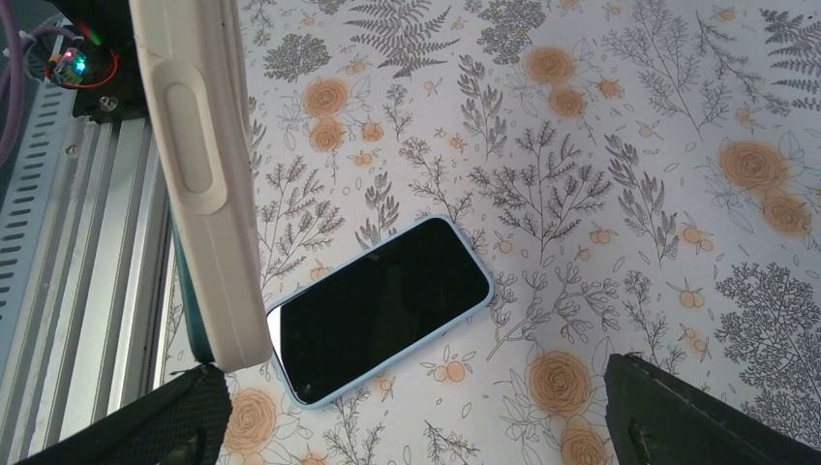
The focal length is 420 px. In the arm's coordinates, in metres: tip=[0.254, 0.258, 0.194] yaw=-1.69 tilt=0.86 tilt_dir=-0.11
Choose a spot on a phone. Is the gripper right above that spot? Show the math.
Phone: at (388, 300)
Where the gripper would land: (430, 407)
Gap right in the image ≈ -0.026 m
Gap up in the image ≈ 0.066 m
Image right, in the arm's axes = (cos(yaw), sin(yaw)) = (cos(-1.69), sin(-1.69)) = (-0.119, -0.993)
Image up, in the arm's axes = (-sin(yaw), cos(yaw)) = (0.993, -0.119)
Move = gap right · image right + gap up · image up = -0.026 · (-0.119, -0.993) + 0.066 · (0.993, -0.119) = (0.069, 0.018) m
Target = tip + move = (0.254, 0.258) + (0.069, 0.018) = (0.323, 0.276) m
Distance to move = √(0.069² + 0.018²) = 0.071 m
Lined up (within 0.02 m)? 0.071 ≥ 0.02, so no
